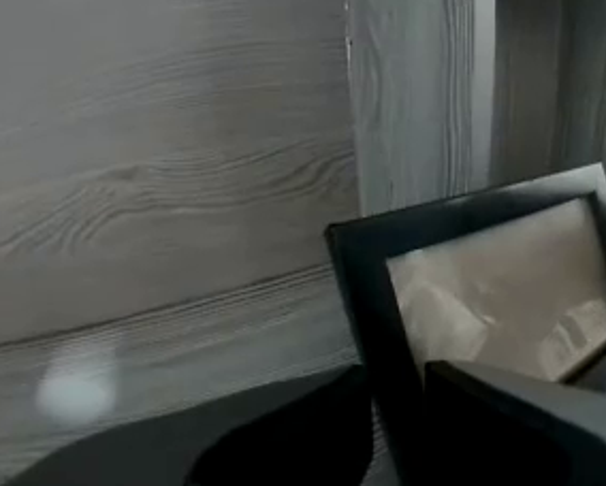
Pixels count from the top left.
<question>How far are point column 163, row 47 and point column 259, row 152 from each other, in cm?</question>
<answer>Approx. 9.4cm.</answer>
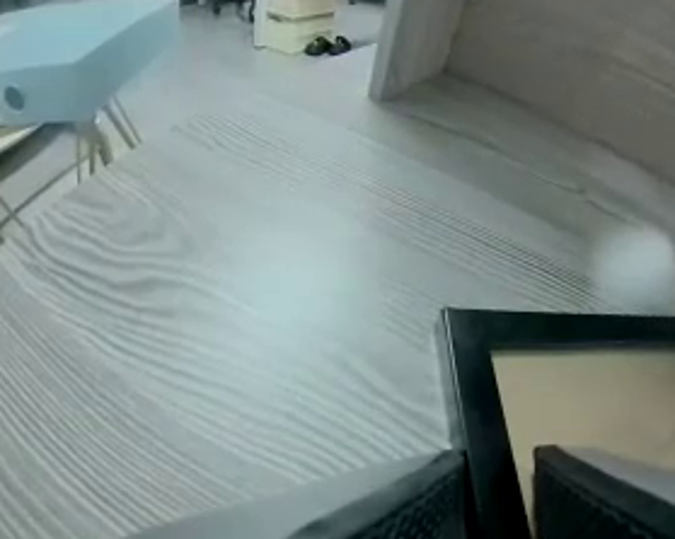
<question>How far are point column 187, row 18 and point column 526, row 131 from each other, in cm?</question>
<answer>Approx. 329.4cm.</answer>
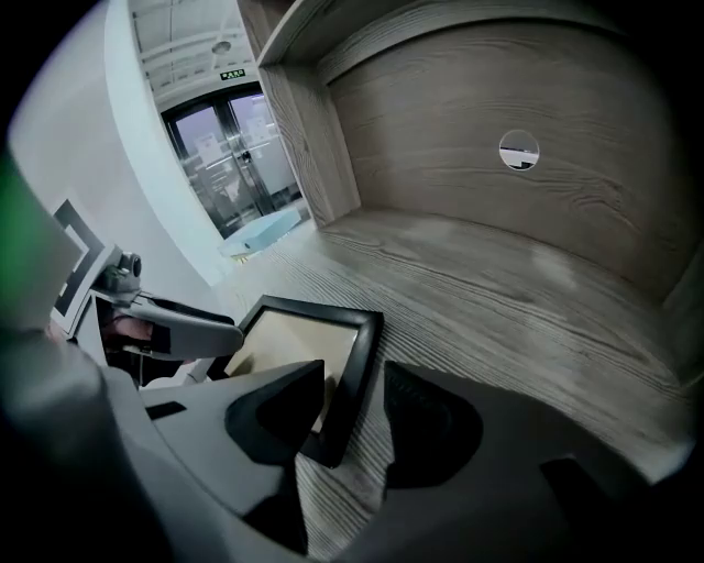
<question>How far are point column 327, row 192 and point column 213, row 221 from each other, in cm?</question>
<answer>Approx. 301.0cm.</answer>
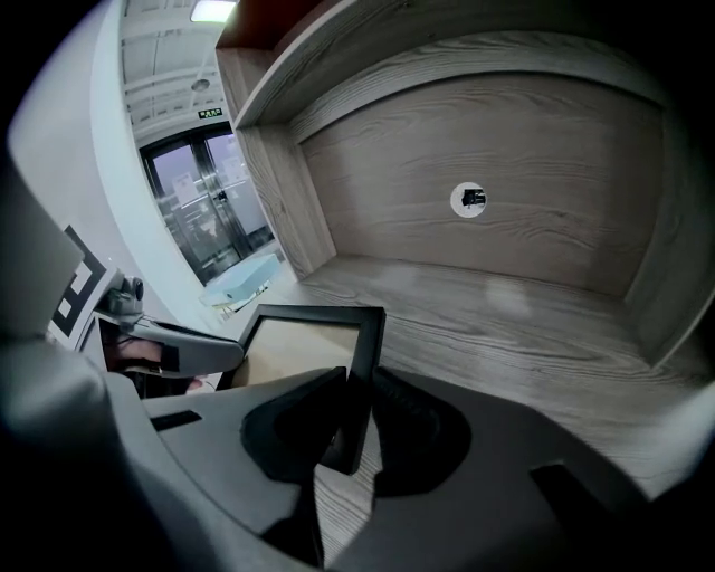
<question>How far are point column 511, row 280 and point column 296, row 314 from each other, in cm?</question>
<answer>Approx. 29.7cm.</answer>
